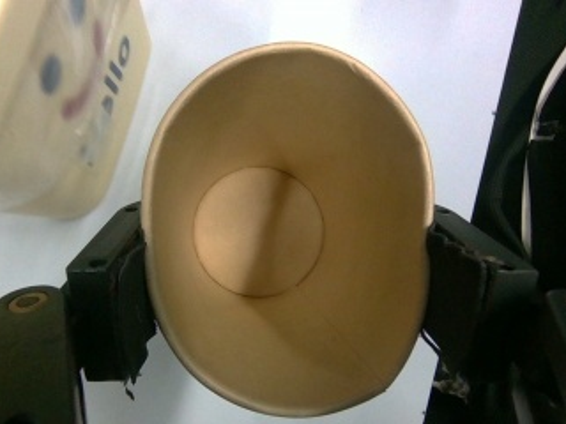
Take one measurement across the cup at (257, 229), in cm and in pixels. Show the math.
True size ≈ 6.2 cm
Opposite edges: (144, 229), (425, 229)
Size in the image = 425 − 144 = 281 px
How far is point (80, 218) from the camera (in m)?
0.239
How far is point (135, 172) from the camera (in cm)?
24.3
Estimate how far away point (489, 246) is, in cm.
7.2
